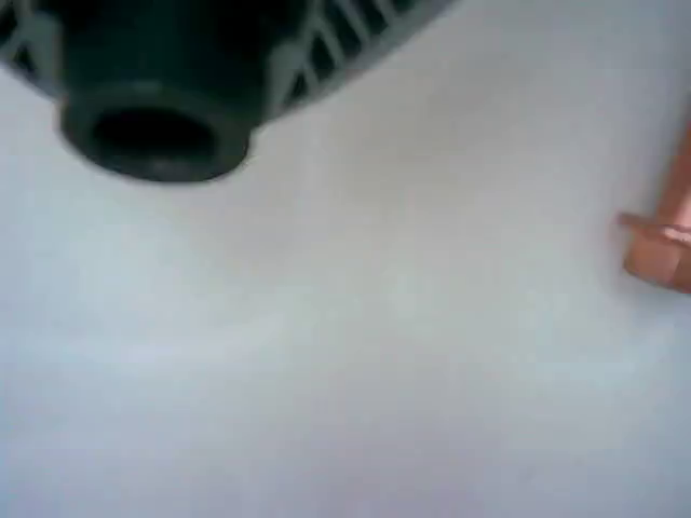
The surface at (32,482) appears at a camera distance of 17.3 cm.
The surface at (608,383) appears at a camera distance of 16.2 cm.
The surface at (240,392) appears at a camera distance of 17.4 cm.
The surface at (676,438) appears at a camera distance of 15.5 cm.
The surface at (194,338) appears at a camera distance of 18.2 cm.
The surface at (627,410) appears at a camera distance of 15.9 cm.
